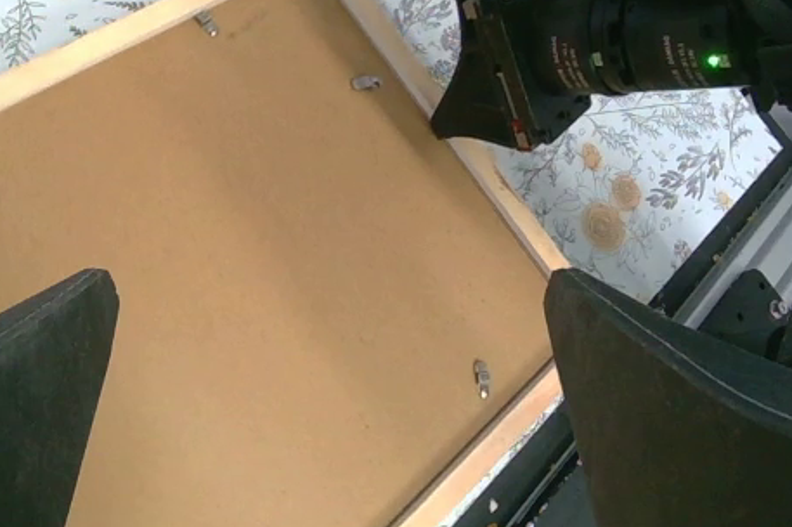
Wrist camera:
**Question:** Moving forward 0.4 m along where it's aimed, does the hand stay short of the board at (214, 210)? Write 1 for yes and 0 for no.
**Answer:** 0

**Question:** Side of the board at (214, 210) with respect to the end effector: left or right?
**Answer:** left

